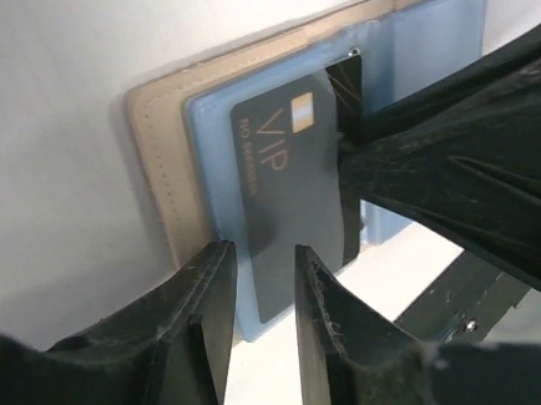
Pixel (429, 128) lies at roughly 142 mm from the camera.
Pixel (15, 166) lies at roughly 110 mm from the camera.
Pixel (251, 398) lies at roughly 208 mm from the camera.
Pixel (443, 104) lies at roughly 151 mm from the camera.
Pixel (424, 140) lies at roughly 144 mm from the camera.
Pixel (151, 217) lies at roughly 139 mm from the camera.
